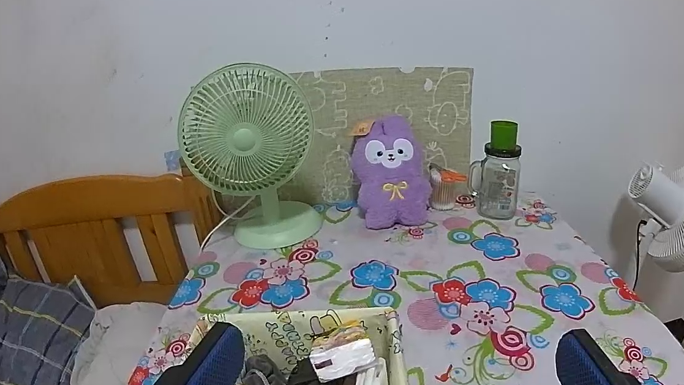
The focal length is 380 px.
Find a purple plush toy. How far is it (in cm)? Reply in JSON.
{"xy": [391, 173], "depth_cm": 69.0}
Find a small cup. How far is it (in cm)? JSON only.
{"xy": [443, 189], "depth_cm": 75.1}
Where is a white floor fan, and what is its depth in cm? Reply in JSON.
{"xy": [679, 216], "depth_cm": 72.5}
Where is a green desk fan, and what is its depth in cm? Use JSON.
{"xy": [247, 152], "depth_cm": 52.5}
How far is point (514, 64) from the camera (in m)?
0.738
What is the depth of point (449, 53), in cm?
71.7
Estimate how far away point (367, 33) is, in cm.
68.1
